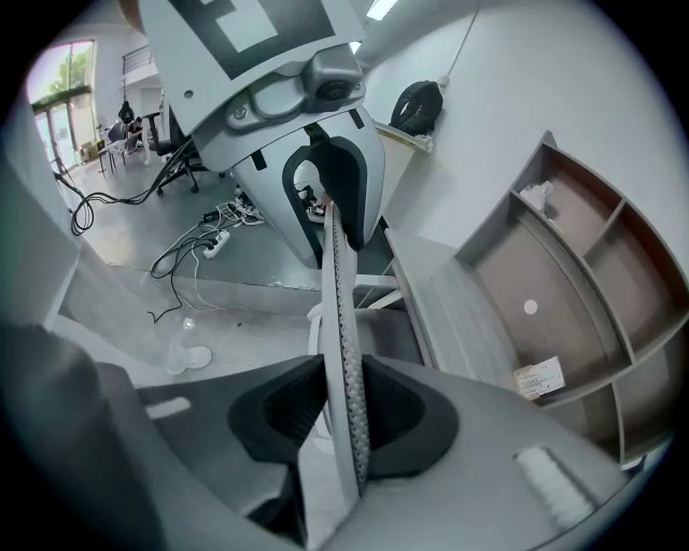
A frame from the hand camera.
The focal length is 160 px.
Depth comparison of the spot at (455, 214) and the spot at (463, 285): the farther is the spot at (455, 214).
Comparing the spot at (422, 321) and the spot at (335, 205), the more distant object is the spot at (422, 321).
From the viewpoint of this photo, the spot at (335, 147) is 8.9 cm away.
